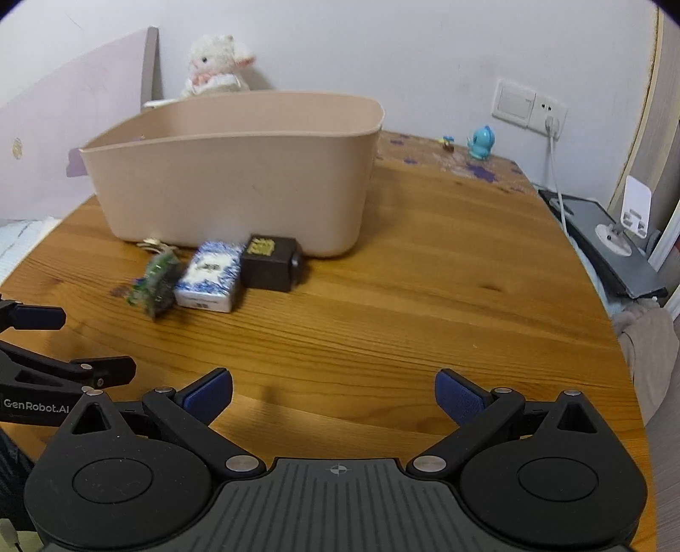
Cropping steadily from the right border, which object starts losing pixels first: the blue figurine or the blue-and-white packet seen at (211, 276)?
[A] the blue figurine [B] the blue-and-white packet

A

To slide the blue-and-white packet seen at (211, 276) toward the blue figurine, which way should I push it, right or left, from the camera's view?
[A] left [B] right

B

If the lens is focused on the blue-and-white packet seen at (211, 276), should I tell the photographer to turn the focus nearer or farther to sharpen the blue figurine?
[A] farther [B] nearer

A

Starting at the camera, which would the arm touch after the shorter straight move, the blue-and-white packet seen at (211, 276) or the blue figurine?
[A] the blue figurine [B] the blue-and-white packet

B

